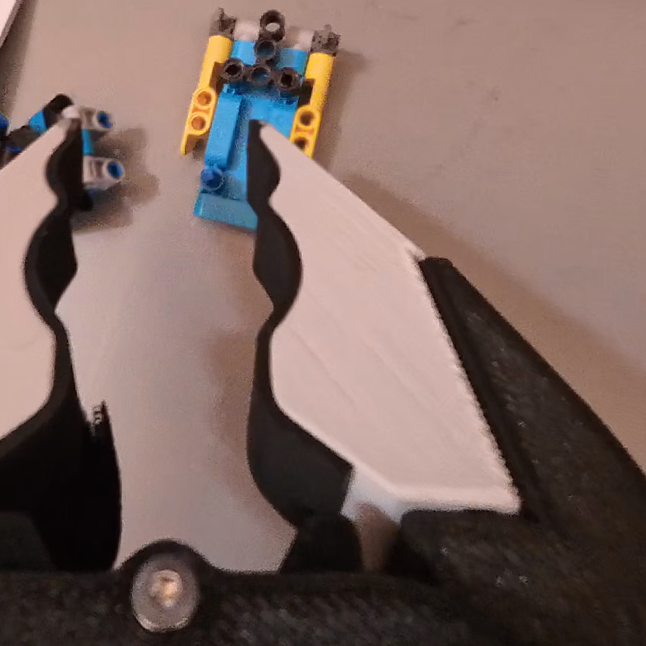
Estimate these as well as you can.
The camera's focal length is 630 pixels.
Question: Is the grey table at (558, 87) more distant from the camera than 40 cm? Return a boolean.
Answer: False

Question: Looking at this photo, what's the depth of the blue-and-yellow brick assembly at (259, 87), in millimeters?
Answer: 175 mm.

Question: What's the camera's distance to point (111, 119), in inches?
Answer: 6.9 in.

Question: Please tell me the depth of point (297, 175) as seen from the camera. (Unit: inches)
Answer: 4.4 in.

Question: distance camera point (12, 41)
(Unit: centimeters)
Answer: 18.9 cm.

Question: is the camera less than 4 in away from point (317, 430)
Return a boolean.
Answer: True

